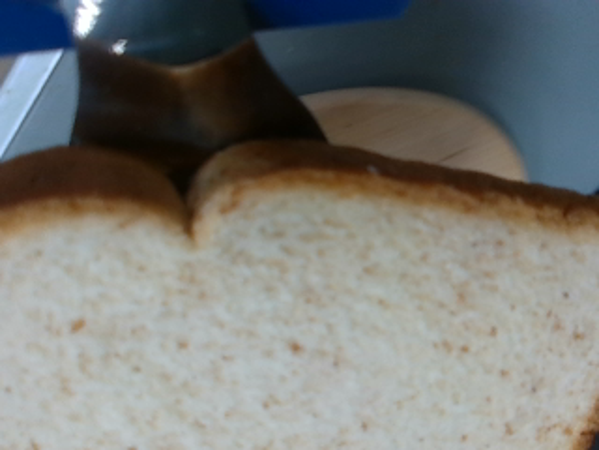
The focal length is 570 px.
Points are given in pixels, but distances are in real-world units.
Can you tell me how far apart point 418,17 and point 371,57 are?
17mm

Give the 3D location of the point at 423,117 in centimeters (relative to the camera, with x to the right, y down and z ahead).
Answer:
(3.3, -3.0, 16.4)

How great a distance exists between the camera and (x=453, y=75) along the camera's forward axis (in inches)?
6.90

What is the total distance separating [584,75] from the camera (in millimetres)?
184

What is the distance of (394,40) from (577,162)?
87 mm

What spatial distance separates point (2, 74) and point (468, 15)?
12.8 centimetres

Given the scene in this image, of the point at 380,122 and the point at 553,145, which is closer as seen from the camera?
the point at 380,122

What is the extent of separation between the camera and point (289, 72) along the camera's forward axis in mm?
165

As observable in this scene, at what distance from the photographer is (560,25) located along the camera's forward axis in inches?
6.77

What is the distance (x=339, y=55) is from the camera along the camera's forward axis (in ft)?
0.540

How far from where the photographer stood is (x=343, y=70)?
167 millimetres

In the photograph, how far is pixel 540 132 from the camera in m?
0.194

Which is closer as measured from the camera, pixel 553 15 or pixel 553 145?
pixel 553 15

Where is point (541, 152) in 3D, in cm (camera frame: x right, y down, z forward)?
(8.1, -2.4, 19.9)

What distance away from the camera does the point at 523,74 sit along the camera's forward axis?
17.9 centimetres

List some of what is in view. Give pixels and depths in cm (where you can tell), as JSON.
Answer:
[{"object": "wooden plate", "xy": [440, 132], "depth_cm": 16.8}, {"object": "bread", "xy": [300, 310]}]

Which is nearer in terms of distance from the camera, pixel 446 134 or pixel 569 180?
pixel 446 134
